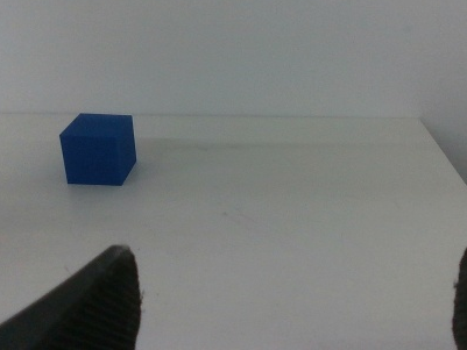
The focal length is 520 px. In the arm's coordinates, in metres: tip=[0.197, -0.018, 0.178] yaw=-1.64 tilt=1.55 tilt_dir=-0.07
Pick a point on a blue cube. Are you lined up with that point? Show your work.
Blue cube: pixel (99, 149)
Going straight down, the gripper lands: below the image
Error right in the image ≈ -0.162 m
Error up in the image ≈ 0.346 m
Image right, in the arm's axes = (cos(yaw), sin(yaw)) = (cos(-1.64), sin(-1.64)) = (-0.069, -0.998)
Image up, in the arm's axes = (-sin(yaw), cos(yaw)) = (0.998, -0.069)
Move = error right × image right + error up × image up = -0.162 × (-0.069, -0.998) + 0.346 × (0.998, -0.069) = (0.356, 0.138) m
New position = tip + move = (0.197, -0.018) + (0.356, 0.138) = (0.553, 0.120) m
Length of the move = √(0.356² + 0.138²) = 0.382 m
Lined up (within 0.02 m)? 0.382 ≥ 0.02, so no
